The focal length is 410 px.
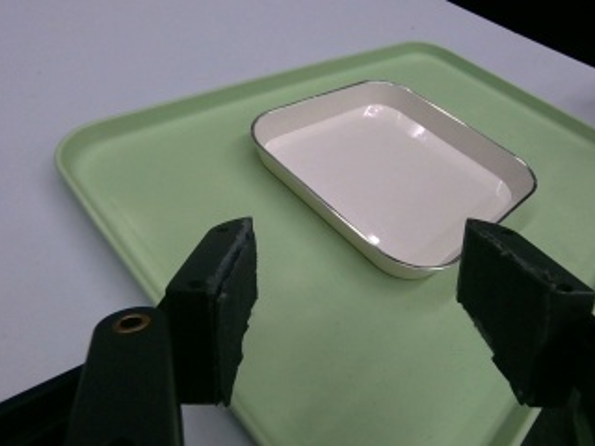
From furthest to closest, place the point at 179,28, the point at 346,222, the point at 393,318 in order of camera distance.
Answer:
the point at 179,28
the point at 346,222
the point at 393,318

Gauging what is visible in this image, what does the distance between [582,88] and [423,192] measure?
12.77 inches

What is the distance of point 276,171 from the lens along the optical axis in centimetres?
25.0

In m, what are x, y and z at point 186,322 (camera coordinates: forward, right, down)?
(0.071, -0.019, 0.017)

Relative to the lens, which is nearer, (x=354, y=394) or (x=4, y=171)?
(x=354, y=394)

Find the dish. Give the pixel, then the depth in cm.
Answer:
[395,171], 27.5 cm

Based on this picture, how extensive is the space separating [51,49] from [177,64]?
3.78 inches

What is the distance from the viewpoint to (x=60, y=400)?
65 millimetres

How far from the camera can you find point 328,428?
156 millimetres

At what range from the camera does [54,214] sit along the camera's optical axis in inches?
8.52

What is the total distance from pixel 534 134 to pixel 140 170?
0.32 m

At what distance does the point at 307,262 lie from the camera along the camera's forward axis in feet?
0.69

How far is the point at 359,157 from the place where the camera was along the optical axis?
0.28m

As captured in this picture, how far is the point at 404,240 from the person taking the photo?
232mm

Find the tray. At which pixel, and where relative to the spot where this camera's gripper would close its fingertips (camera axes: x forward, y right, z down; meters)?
(153,177), offset (0.127, -0.100, -0.034)

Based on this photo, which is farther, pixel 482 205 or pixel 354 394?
pixel 482 205

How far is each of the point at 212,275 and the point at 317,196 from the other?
159mm

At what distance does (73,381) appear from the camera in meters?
0.07

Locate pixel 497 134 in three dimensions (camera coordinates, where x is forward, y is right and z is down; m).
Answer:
(0.330, 0.169, -0.075)
